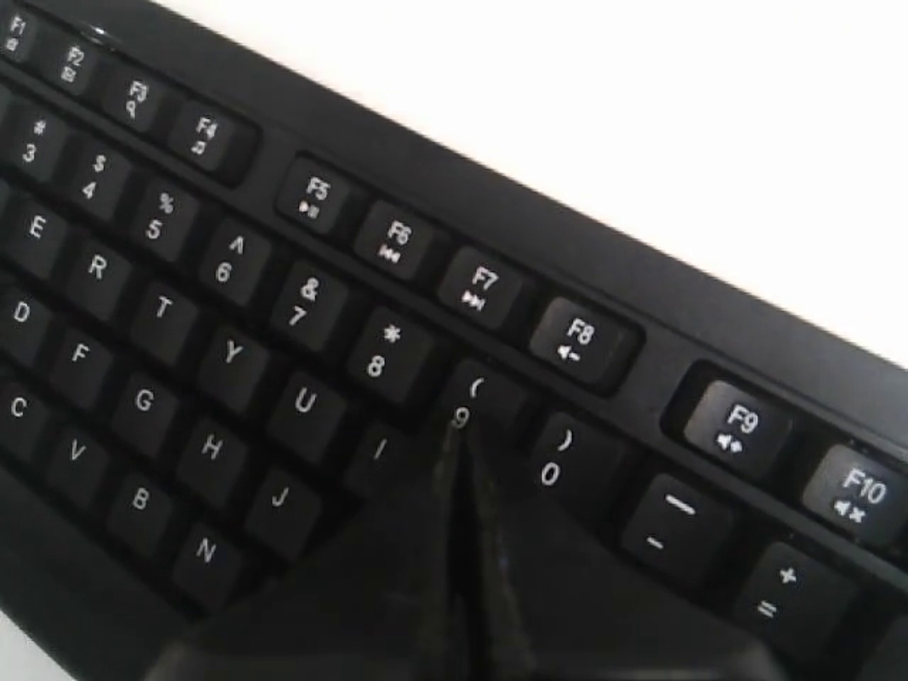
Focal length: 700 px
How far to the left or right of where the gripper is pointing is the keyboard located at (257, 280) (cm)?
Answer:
4.1 centimetres to the left
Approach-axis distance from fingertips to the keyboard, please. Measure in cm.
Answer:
3.4 centimetres
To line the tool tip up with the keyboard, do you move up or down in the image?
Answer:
Up
